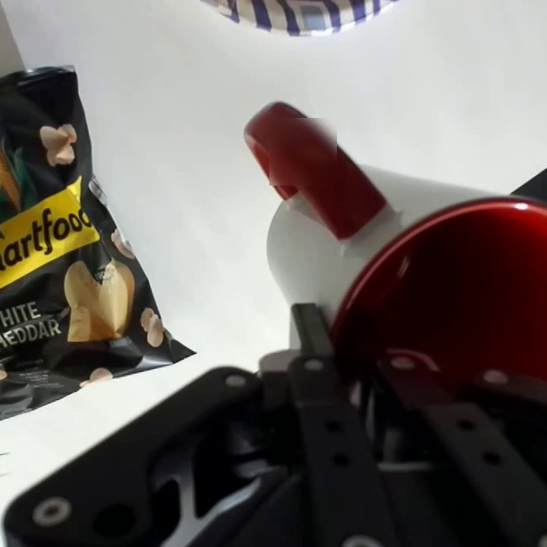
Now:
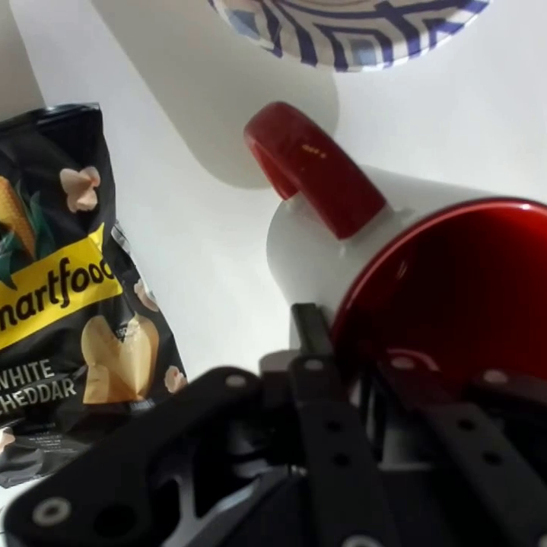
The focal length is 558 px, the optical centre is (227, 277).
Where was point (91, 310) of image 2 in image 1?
[72, 256]
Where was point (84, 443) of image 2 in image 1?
[69, 377]
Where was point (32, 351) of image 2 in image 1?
[19, 294]
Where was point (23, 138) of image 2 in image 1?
[6, 98]
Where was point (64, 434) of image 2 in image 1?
[51, 369]
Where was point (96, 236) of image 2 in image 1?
[75, 188]
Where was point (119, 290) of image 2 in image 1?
[97, 238]
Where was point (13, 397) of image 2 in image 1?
[4, 336]
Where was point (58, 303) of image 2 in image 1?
[42, 250]
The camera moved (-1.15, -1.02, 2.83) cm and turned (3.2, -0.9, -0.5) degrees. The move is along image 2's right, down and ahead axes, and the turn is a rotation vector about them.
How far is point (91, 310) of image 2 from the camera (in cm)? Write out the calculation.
Match in image 1: (72, 256)
Lens distortion: small
Corrected for the turn = (72, 256) rotated by (-3.2, 0.9, 0.5) degrees = (82, 286)
Parallax in y = 286 - 310 = -24 px
Pixels from centre = 286 - 277 = 9 px
Depth = (focal length * move down - pixels from centre * move ahead) / parallax = (558 * (-1.02) - 9 * 2.83) / (-24) = (-569.16 - 25.47) / (-24) = -594.63 / (-24) = 24.8 cm
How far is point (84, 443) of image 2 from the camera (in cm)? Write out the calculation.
Match in image 1: (69, 377)
Lens distortion: small
Corrected for the turn = (69, 377) rotated by (-3.2, 0.9, 0.5) degrees = (76, 408)
Parallax in y = 408 - 443 = -35 px
Pixels from centre = 408 - 277 = 131 px
Depth = (focal length * move down - pixels from centre * move ahead) / parallax = (558 * (-1.02) - 131 * 2.83) / (-35) = (-569.16 - 370.73) / (-35) = -939.89 / (-35) = 26.9 cm
